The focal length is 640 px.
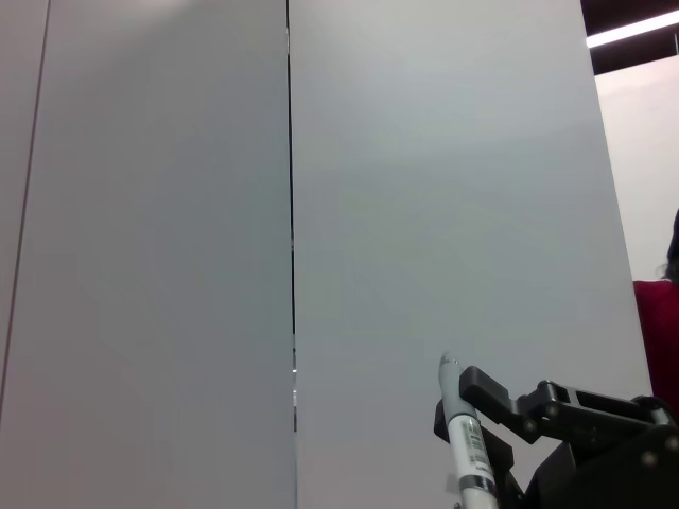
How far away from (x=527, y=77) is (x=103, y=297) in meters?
0.580

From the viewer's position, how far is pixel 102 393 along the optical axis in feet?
1.763

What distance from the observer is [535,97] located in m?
0.811

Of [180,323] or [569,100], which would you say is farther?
[569,100]

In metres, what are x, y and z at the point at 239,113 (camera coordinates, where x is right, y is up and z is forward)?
(-0.119, 0.183, 0.823)

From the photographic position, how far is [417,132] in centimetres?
86.1

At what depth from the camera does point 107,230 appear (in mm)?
577

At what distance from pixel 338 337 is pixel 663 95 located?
9.540 feet

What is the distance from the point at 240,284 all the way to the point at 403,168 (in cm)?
27.1

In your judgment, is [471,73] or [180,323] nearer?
[180,323]

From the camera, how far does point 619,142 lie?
3143mm

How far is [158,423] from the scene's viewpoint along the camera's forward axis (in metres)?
0.589

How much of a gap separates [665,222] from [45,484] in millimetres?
3020

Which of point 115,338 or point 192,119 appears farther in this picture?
point 192,119

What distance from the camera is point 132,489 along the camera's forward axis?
0.548 m

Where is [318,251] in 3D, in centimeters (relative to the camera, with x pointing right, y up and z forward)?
(-1.9, 0.8, 86.2)

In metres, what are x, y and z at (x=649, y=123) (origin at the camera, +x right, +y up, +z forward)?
(1.504, 0.638, 3.100)

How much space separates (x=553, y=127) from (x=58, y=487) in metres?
0.649

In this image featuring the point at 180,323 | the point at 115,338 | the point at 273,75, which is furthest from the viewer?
the point at 273,75

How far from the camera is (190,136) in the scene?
0.717 metres

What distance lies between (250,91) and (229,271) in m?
0.270

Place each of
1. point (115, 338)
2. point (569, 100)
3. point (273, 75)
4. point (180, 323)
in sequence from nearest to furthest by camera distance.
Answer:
point (115, 338) → point (180, 323) → point (569, 100) → point (273, 75)

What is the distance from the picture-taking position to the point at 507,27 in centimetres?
86.0
